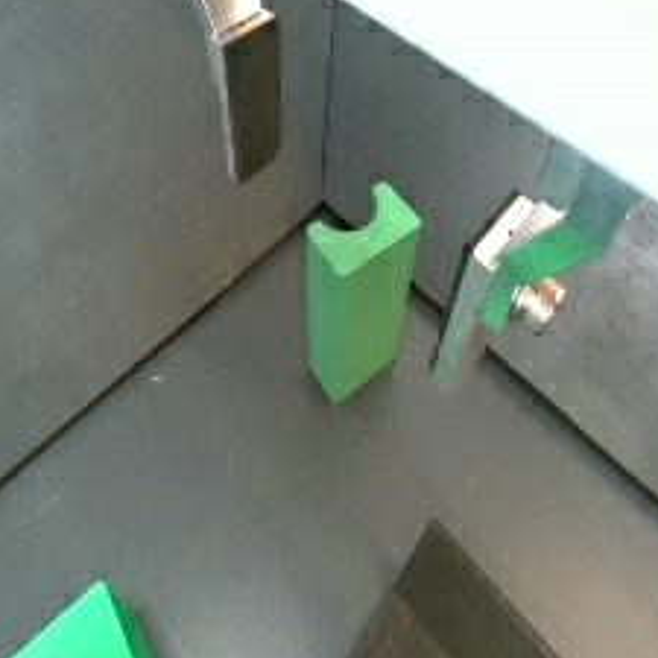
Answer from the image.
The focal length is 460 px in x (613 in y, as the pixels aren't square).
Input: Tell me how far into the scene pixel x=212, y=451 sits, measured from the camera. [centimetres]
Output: Around 30.5 centimetres.
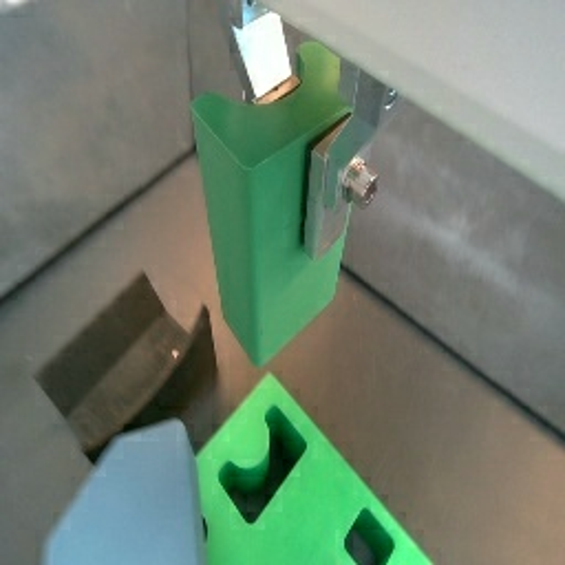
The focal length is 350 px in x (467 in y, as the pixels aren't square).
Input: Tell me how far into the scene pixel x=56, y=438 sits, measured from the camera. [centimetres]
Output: Around 31.2 centimetres.
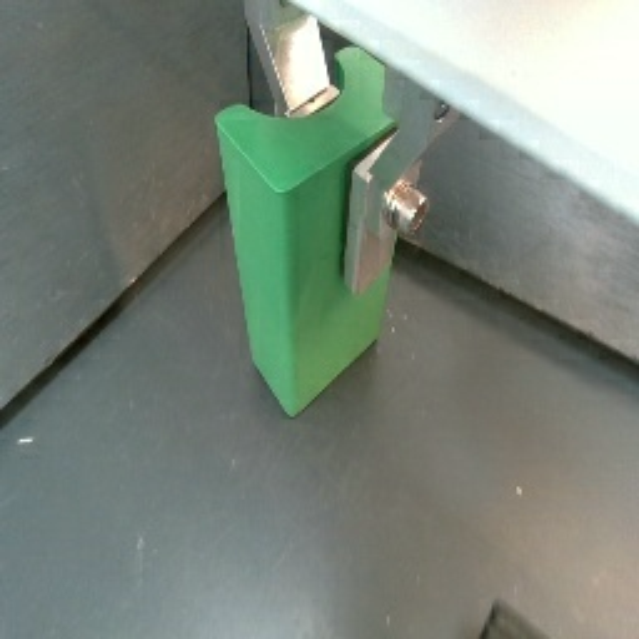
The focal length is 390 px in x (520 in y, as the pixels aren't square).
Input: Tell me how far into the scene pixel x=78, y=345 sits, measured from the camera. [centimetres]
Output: Around 21.3 centimetres.
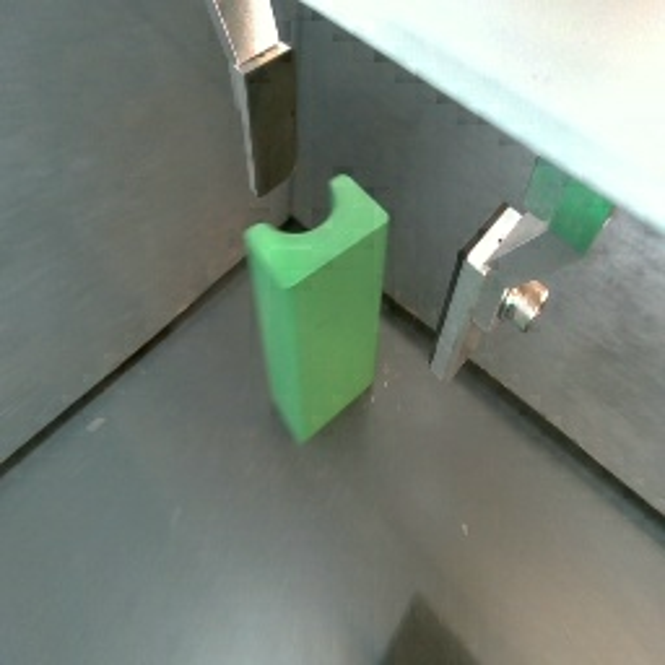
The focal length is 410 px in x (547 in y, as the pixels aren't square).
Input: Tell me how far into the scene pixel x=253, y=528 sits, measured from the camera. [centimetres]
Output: Around 22.1 centimetres.
